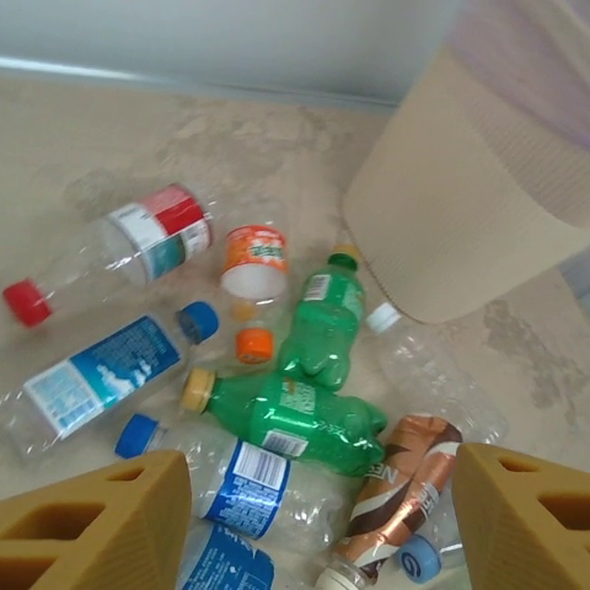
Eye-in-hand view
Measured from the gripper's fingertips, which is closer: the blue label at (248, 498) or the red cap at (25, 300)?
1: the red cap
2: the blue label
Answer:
2
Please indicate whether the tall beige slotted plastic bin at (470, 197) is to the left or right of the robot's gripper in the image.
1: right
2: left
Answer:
1
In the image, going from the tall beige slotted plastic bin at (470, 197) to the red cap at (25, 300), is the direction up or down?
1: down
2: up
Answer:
1
